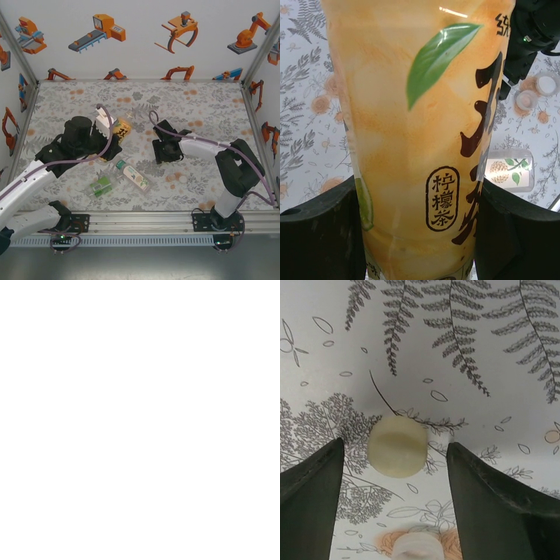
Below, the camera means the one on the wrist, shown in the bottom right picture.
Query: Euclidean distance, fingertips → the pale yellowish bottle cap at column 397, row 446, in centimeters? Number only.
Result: 1.1
